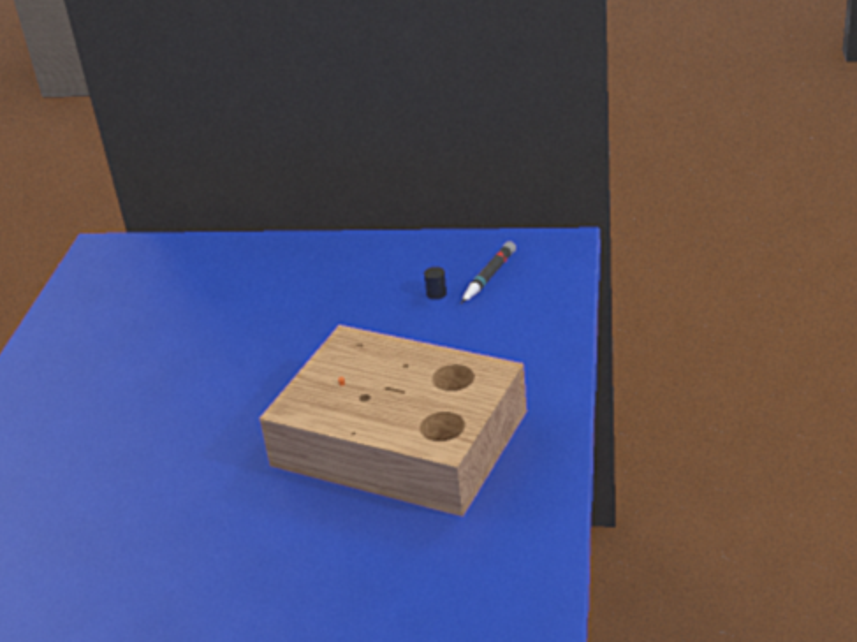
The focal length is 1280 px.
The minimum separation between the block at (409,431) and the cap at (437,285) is 14 cm.
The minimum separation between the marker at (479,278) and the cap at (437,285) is 2 cm.
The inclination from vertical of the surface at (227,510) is 90°.
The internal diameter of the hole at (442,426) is 4 cm.
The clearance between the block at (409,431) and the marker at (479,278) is 13 cm.
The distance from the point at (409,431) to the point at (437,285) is 28 cm.
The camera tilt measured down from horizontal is 36°.
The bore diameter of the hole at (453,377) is 4 cm.
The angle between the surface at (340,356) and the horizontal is 0°.
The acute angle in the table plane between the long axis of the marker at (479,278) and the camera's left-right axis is 61°.
